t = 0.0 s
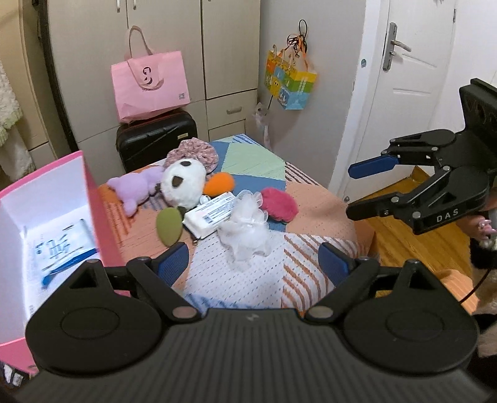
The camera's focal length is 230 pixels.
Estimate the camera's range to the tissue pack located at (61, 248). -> It's roughly 10.1 in from the lens.
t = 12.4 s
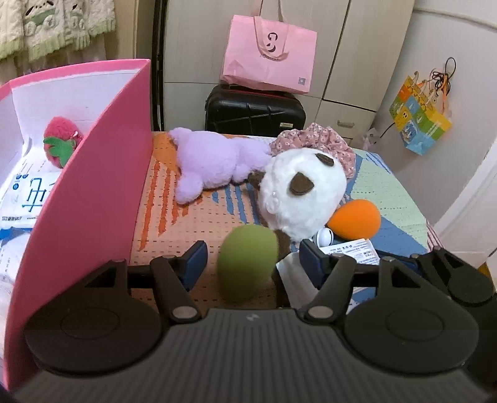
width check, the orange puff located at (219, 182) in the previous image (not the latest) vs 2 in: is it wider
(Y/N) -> N
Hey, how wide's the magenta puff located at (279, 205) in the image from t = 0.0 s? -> 1.7 in or so.
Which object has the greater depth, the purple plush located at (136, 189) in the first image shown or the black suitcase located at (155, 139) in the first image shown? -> The black suitcase.
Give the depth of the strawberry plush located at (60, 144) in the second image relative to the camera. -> The strawberry plush located at (60, 144) in the second image sits about 6.8 in away.
